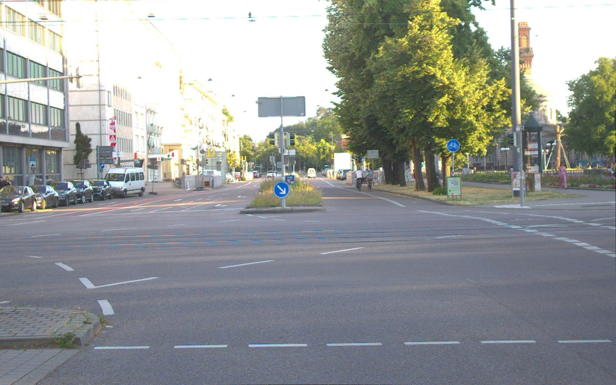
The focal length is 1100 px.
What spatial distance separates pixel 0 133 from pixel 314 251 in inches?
2313

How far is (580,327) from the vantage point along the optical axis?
11.2 meters

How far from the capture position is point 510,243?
2138cm

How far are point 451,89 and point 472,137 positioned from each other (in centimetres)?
324

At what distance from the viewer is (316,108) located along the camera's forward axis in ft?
152

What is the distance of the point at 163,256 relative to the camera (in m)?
19.8

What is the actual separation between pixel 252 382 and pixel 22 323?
356 centimetres

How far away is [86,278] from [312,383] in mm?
8784

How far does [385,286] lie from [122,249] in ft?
28.7

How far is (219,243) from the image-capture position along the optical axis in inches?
931

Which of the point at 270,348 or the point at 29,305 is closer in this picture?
the point at 270,348

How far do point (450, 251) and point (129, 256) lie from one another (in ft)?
19.1

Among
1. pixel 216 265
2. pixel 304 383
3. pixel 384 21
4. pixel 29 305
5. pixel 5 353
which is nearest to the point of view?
pixel 304 383

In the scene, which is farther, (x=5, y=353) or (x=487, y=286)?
(x=487, y=286)

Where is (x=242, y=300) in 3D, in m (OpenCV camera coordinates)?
(-0.78, 1.36, 13.47)

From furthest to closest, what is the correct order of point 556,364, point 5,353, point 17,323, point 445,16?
point 445,16, point 17,323, point 5,353, point 556,364

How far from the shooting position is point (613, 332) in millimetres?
10830

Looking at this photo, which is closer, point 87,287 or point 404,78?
point 87,287

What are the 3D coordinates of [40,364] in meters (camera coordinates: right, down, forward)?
(-2.20, 1.45, 9.11)

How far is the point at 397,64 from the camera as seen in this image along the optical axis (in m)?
62.0

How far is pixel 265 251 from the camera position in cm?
2056

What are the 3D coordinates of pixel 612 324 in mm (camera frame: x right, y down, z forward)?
(3152, 1390, 11314)

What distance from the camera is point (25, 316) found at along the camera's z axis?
11540mm
